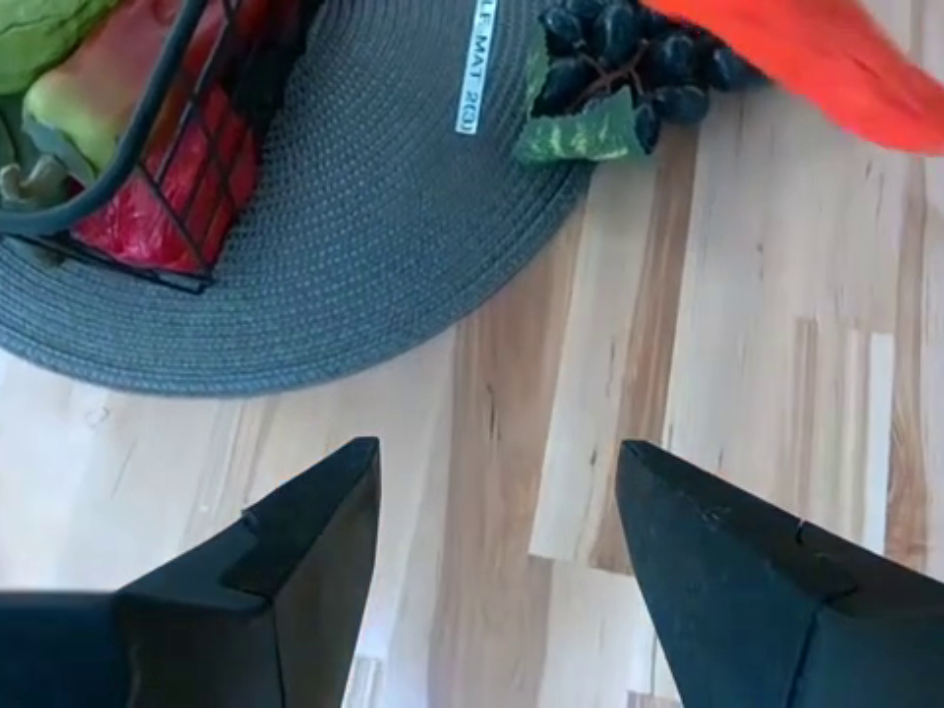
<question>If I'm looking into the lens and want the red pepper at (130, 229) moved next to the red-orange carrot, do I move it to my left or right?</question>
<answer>Left</answer>
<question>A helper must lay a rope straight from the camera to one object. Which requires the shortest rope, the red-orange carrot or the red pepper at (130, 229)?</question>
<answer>The red-orange carrot</answer>
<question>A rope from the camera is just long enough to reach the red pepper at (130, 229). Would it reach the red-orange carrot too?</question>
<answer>Yes</answer>
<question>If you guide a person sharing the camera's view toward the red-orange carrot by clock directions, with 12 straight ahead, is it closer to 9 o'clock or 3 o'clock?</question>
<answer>3 o'clock</answer>
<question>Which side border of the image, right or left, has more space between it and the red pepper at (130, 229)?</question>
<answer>Right</answer>
